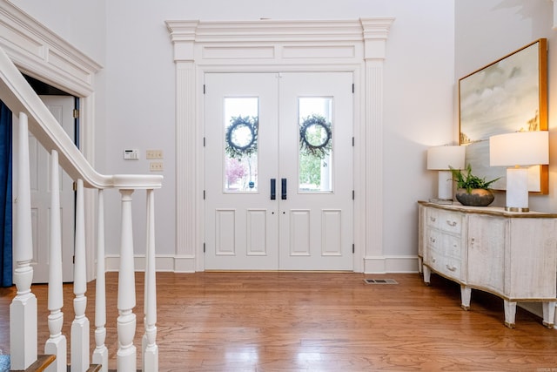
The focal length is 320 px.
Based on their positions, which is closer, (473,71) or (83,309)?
(83,309)

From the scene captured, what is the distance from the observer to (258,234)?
3689mm

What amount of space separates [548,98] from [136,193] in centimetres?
403

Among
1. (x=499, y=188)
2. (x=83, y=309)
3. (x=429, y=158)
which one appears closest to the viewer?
(x=83, y=309)

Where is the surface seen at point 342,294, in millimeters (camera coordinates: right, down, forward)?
(604, 1019, 2982)

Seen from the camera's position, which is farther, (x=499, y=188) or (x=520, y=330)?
(x=499, y=188)

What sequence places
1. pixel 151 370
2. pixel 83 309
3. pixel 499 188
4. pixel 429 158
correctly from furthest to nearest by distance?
pixel 429 158 > pixel 499 188 > pixel 151 370 > pixel 83 309

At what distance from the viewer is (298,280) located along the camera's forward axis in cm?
335

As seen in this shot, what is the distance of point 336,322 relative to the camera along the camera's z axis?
2375mm

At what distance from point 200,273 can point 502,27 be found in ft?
12.8

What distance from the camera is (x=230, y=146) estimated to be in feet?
12.1

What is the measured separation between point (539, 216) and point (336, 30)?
2.69m

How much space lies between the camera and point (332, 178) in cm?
368

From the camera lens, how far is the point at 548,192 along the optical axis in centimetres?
242

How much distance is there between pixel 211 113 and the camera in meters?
3.68

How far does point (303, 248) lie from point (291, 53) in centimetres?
227

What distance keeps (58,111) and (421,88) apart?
3961 mm

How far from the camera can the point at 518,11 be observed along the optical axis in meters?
2.72

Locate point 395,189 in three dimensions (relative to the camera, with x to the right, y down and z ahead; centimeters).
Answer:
(136, 4, 366)

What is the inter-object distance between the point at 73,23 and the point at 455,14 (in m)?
4.05

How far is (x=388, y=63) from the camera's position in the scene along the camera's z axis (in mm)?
3629

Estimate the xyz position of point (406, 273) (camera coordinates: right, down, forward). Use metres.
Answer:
(1.46, 1.01, 3.61)

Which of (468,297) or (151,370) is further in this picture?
(468,297)
